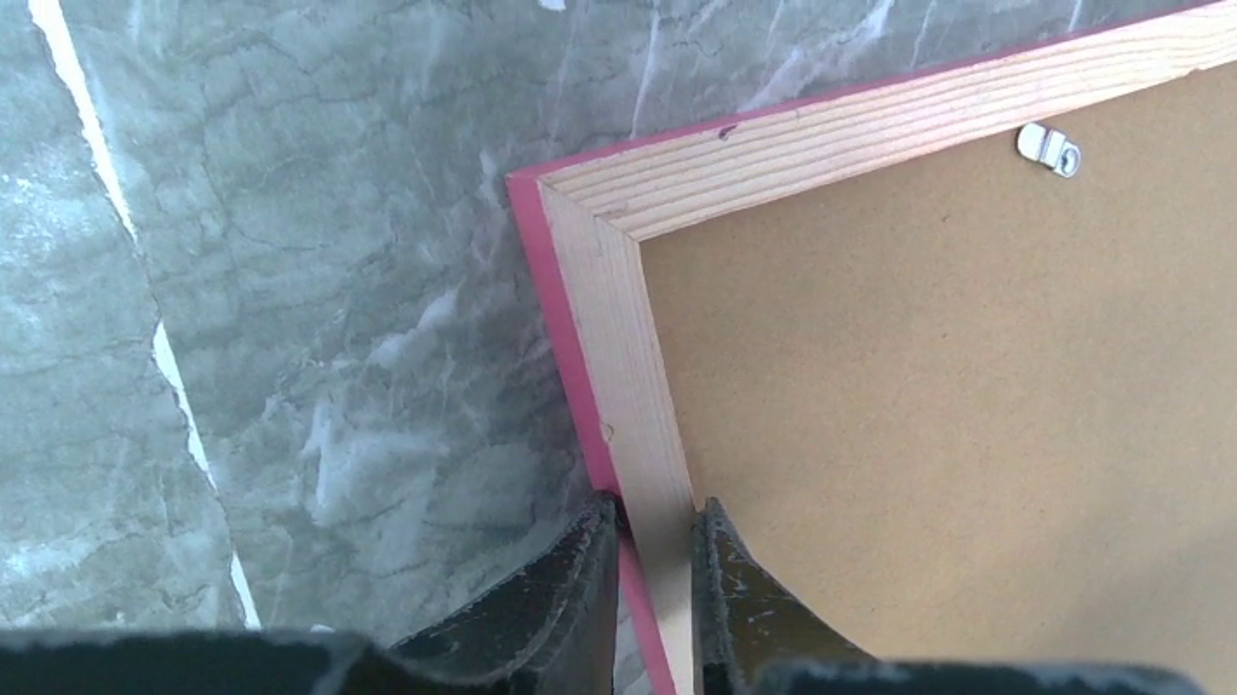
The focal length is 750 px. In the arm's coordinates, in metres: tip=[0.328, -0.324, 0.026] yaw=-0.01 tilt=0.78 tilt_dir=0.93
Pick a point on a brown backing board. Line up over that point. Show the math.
Brown backing board: at (1053, 391)
Going straight down, the gripper lands at: (653, 504)
Error right in the picture ≈ 0.126 m
Error up in the picture ≈ 0.010 m
Picture right, in the arm's axes = (cos(yaw), sin(yaw)) = (cos(-0.01), sin(-0.01)) = (1.000, -0.010)
Picture up, in the arm's axes = (-sin(yaw), cos(yaw)) = (0.010, 1.000)
Move = error right × picture right + error up × picture up = 0.126 × (1.000, -0.010) + 0.010 × (0.010, 1.000) = (0.126, 0.009) m
New position = tip + move = (0.328, -0.324) + (0.126, 0.009) = (0.454, -0.315) m
Length of the move = √(0.126² + 0.009²) = 0.126 m
Lined up before moving (within 0.02 m)? 0.126 ≥ 0.02, so no
